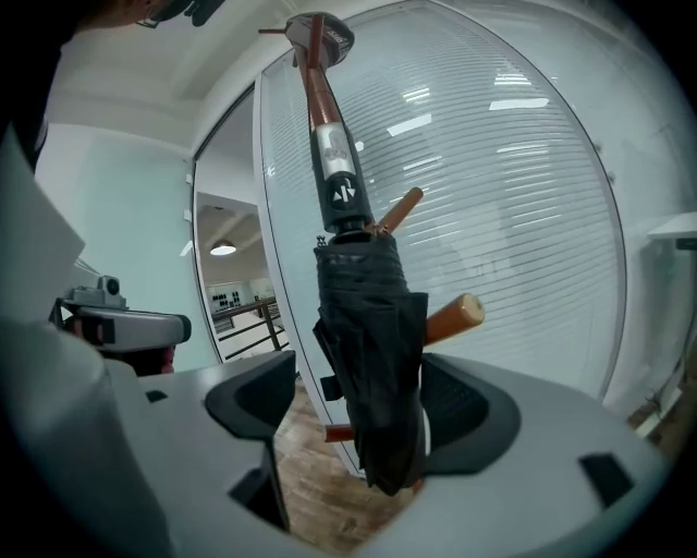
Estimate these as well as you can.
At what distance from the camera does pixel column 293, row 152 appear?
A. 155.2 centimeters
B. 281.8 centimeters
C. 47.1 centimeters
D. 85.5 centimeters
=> C
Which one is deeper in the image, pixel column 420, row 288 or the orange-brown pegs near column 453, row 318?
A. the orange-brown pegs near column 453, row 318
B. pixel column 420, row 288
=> B
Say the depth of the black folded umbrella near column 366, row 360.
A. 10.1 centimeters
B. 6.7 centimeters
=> B
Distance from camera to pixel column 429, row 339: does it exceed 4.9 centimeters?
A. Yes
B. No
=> A
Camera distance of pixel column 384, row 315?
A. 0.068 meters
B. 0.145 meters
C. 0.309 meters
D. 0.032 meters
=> A
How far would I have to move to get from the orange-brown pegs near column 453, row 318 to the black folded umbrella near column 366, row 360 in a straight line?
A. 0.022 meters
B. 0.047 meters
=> B
